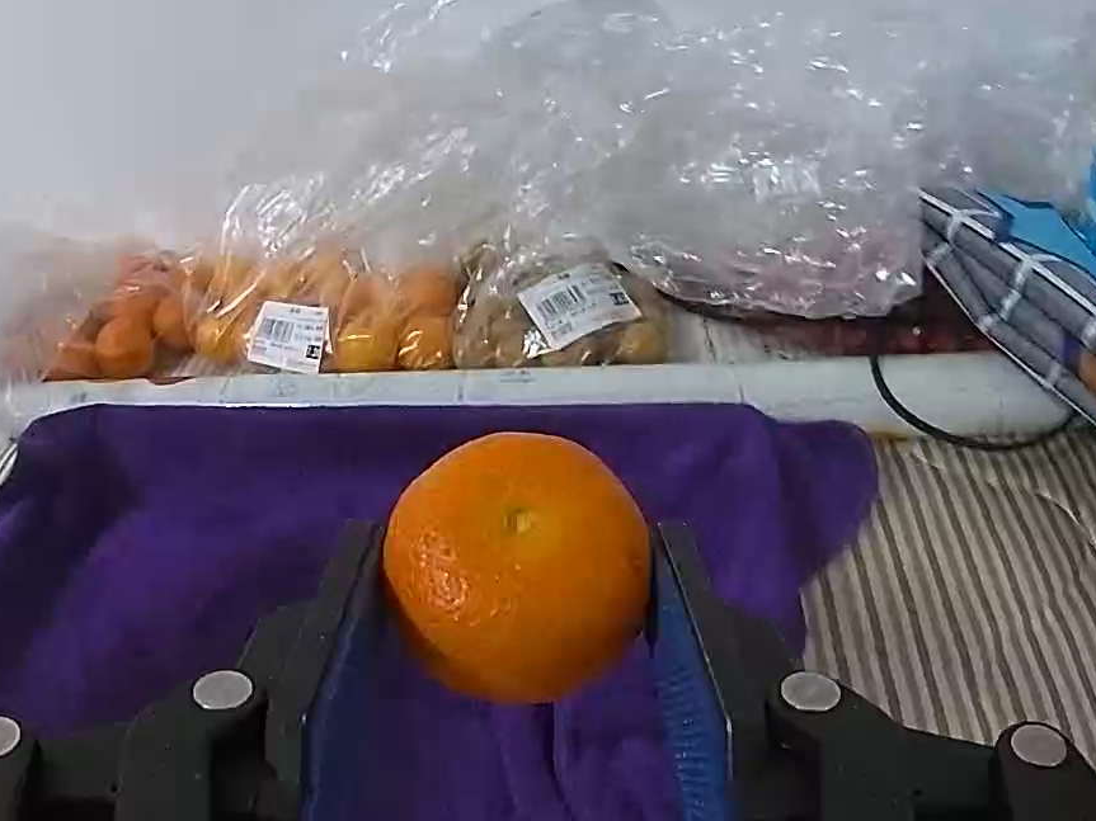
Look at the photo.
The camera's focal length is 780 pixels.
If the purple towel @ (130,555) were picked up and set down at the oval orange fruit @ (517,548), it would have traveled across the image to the right.
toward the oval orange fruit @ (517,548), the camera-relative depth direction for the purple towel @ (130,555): closer
